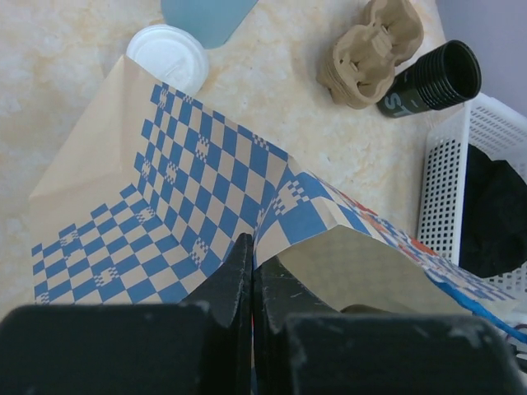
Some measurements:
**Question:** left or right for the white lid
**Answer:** left

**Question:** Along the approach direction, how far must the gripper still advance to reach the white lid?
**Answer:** 0.32 m

